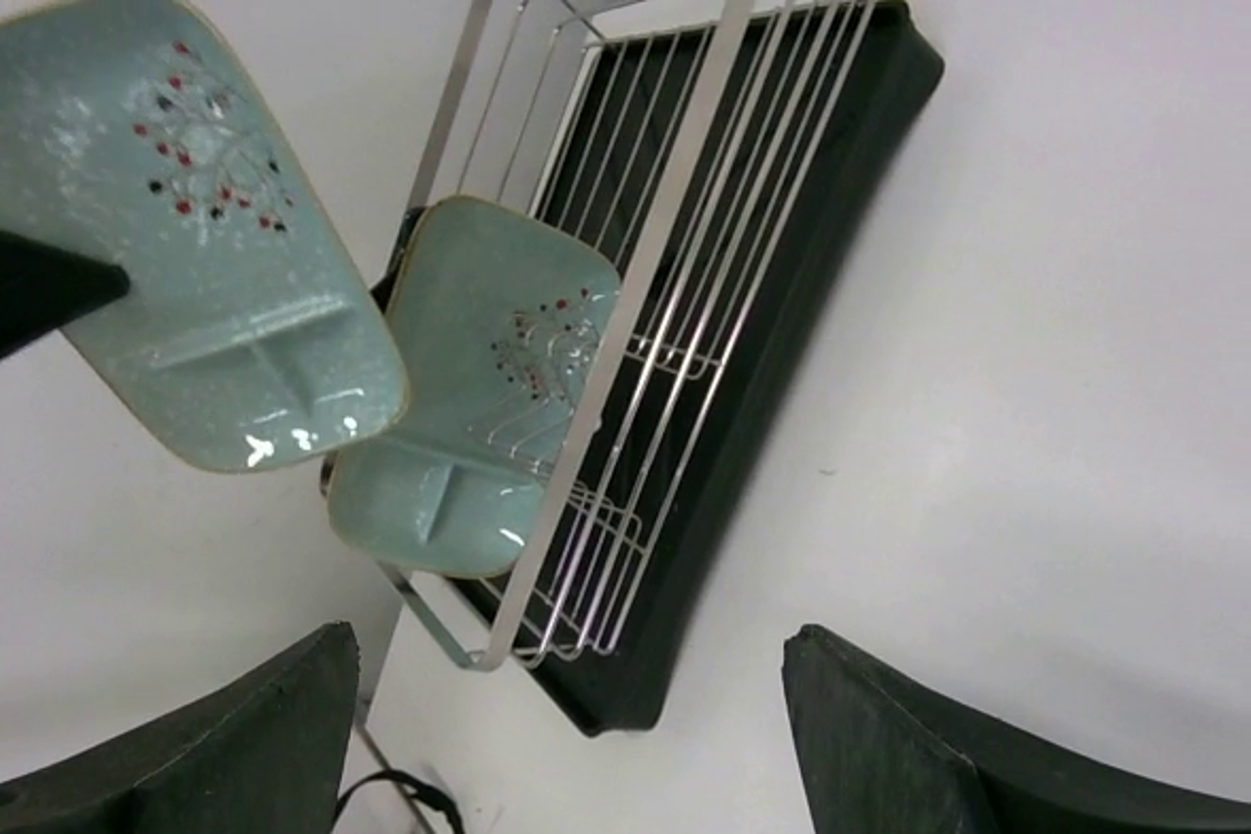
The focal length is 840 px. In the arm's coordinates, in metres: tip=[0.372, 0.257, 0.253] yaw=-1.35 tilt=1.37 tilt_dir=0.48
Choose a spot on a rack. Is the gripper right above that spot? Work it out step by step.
Rack: at (708, 234)
Where the gripper would land: (1149, 745)
Gap right in the image: about -0.133 m
Gap up in the image: about 0.290 m
Image right, in the arm's axes = (cos(yaw), sin(yaw)) = (cos(-1.35), sin(-1.35)) = (0.219, -0.976)
Image up, in the arm's axes = (-sin(yaw), cos(yaw)) = (0.976, 0.219)
Move = gap right * image right + gap up * image up = -0.133 * (0.219, -0.976) + 0.290 * (0.976, 0.219) = (0.254, 0.193) m
Goal = tip + move = (0.372, 0.257) + (0.254, 0.193) = (0.626, 0.450) m
Distance to move = sqrt(0.254^2 + 0.193^2) = 0.319 m
Lined up (within 0.02 m)? 0.319 >= 0.02, so no
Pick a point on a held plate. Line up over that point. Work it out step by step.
Held plate: at (170, 234)
Where the gripper would land: (1149, 745)
Gap right in the image: about -0.214 m
Gap up in the image: about 0.213 m
Image right, in the arm's axes = (cos(yaw), sin(yaw)) = (cos(-1.35), sin(-1.35)) = (0.219, -0.976)
Image up, in the arm's axes = (-sin(yaw), cos(yaw)) = (0.976, 0.219)
Move = gap right * image right + gap up * image up = -0.214 * (0.219, -0.976) + 0.213 * (0.976, 0.219) = (0.161, 0.256) m
Goal = tip + move = (0.372, 0.257) + (0.161, 0.256) = (0.533, 0.513) m
Distance to move = sqrt(0.161^2 + 0.256^2) = 0.302 m
Lined up before the move (within 0.02 m)? 0.302 >= 0.02, so no
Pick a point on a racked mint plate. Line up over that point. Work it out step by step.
Racked mint plate: at (466, 404)
Where the gripper would land: (1149, 745)
Gap right in the image: about -0.250 m
Gap up in the image: about 0.206 m
Image right, in the arm's axes = (cos(yaw), sin(yaw)) = (cos(-1.35), sin(-1.35)) = (0.219, -0.976)
Image up, in the arm's axes = (-sin(yaw), cos(yaw)) = (0.976, 0.219)
Move = gap right * image right + gap up * image up = -0.250 * (0.219, -0.976) + 0.206 * (0.976, 0.219) = (0.146, 0.289) m
Goal = tip + move = (0.372, 0.257) + (0.146, 0.289) = (0.518, 0.546) m
Distance to move = sqrt(0.146^2 + 0.289^2) = 0.324 m
Lined up before the move (within 0.02 m)? 0.324 >= 0.02, so no
